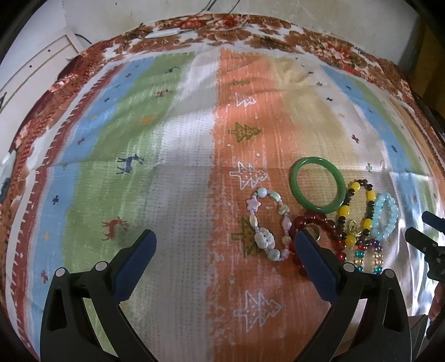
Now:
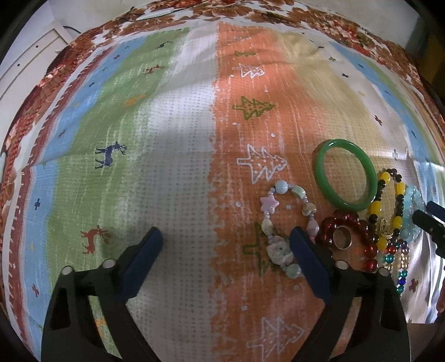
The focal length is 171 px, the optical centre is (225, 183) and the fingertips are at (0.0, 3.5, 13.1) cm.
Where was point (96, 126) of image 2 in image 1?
[116, 139]
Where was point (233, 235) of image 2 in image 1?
[225, 225]
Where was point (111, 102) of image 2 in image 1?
[127, 119]
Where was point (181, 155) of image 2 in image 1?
[187, 167]
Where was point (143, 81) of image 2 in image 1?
[155, 103]
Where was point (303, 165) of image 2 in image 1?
[281, 177]
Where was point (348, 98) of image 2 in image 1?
[327, 120]
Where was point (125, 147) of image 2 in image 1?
[143, 159]
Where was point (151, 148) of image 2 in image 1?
[164, 161]
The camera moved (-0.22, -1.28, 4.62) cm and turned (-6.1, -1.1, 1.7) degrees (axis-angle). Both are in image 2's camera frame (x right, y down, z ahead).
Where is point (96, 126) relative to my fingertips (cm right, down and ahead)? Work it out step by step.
Match in image 1: (116, 139)
Lens distortion: too large to triangulate
Depth by eye: about 15.4 cm
Right of the camera: about -15.5 cm
Down from the camera: about -6.9 cm
From the fingertips = (right, down, depth) - fingertips = (-15.5, -6.9, 15.4) - (0.0, 3.5, 13.1) = (-15.5, -10.4, 2.3) cm
Between the fingers? no
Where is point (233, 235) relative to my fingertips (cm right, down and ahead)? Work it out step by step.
Match in image 1: (225, 225)
Lens distortion: small
Without the rotation = (225, 225) rotated by (6.1, 1.1, -1.7) degrees = (229, 206)
Disparity in y = 206 - 235 = -29 px
Pixels from centre = 206 - 183 = 23 px
Depth = (focal length * move down - pixels from centre * move ahead) / disparity = (171 * (-1.28) - 23 * 4.62) / (-29) = (-218.88 - 106.26) / (-29) = -325.14 / (-29) = 11.2 cm
Right of the camera = (x - centre x) * depth / focal length = (233 - 225) * 11.2 / 171 = 0.5 cm
Down from the camera = (y - centre y) * depth / focal length = (235 - 183) * 11.2 / 171 = 3.4 cm
From the fingertips = (right, down, depth) - fingertips = (0.5, 3.4, 11.2) - (0.0, 3.5, 13.1) = (0.5, -0.1, -1.9) cm
Between the fingers? yes
